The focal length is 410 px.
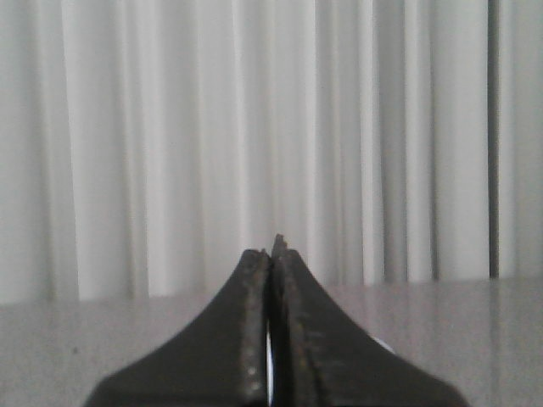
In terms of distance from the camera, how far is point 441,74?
0.798 meters

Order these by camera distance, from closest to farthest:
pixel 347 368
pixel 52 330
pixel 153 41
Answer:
1. pixel 347 368
2. pixel 52 330
3. pixel 153 41

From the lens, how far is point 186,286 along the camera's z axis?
0.794 m

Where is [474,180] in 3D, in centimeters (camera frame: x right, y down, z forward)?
(38.6, -0.8, 79.9)

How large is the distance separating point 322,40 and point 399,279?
0.479 metres

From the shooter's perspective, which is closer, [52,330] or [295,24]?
[52,330]

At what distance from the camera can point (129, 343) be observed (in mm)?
574

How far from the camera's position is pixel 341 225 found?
2.654 feet

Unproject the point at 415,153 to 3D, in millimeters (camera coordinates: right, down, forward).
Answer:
(271, -60, 790)

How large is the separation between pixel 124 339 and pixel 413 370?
60.4 centimetres

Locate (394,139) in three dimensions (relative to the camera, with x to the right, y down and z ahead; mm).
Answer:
(235, -87, 799)

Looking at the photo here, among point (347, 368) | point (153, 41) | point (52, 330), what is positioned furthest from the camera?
point (153, 41)

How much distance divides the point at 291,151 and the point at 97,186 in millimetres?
367

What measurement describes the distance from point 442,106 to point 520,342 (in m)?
0.446

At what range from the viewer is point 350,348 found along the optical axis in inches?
2.81

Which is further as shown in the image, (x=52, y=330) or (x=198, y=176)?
(x=198, y=176)

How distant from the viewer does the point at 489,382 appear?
17.25 inches

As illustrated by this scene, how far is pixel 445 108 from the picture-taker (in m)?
0.801

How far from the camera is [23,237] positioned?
0.789 meters

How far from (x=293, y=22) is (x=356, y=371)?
0.777m

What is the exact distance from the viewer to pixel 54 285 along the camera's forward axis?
2.665ft

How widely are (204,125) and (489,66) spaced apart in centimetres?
55.2

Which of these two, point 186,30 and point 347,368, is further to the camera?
point 186,30
